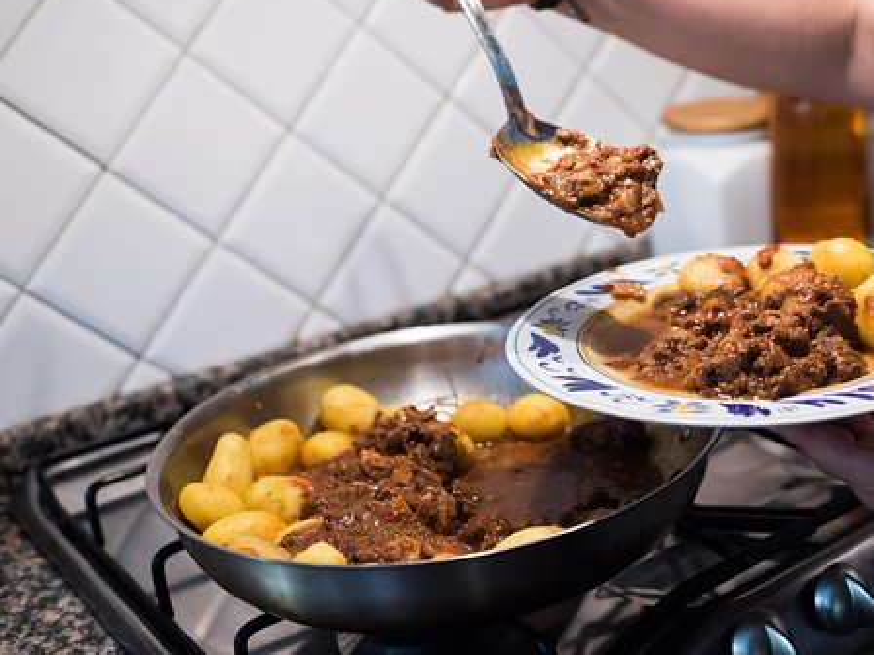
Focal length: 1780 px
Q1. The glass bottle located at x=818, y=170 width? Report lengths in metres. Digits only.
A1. 0.076

